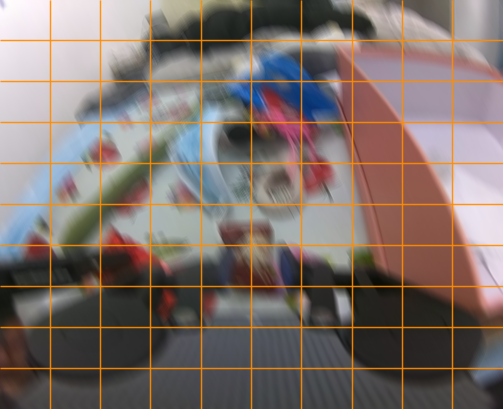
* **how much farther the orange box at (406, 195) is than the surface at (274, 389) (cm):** 7.9
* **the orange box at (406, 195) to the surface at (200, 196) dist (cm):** 21.0
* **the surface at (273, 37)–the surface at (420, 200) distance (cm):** 61.7
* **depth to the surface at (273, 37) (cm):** 53.2
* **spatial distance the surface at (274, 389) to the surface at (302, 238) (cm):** 18.8
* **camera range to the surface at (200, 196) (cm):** 26.1
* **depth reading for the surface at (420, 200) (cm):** 9.4
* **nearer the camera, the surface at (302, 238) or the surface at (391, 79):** surface at (302, 238)
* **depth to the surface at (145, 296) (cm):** 6.3
